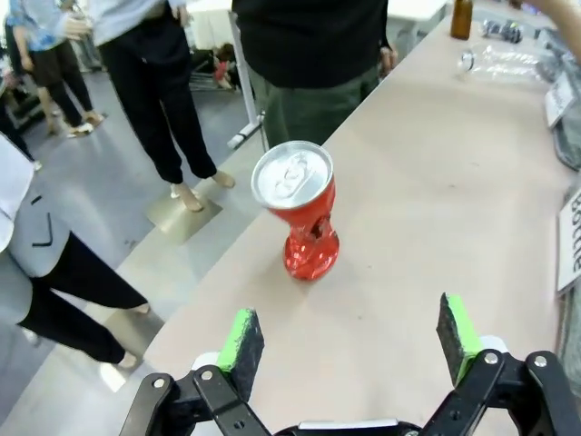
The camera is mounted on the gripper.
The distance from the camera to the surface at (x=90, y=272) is 0.885 m.
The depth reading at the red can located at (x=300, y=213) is 0.197 m.
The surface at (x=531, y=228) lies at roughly 0.290 m from the camera.
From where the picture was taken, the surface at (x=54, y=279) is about 0.754 m away.
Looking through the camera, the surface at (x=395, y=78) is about 0.527 m away.
